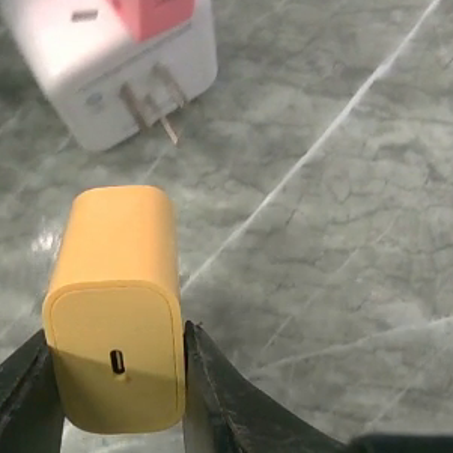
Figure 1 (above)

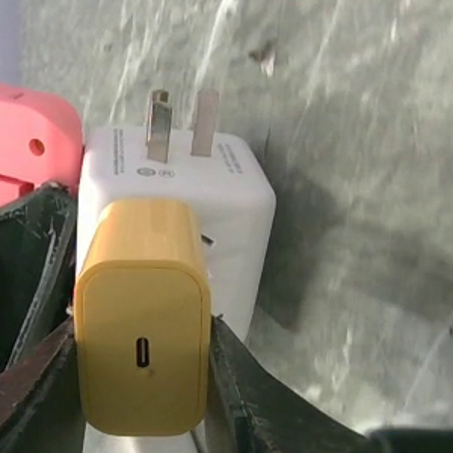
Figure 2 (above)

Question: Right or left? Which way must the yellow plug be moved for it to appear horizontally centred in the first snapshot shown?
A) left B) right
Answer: B

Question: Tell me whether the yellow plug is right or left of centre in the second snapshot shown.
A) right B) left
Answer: B

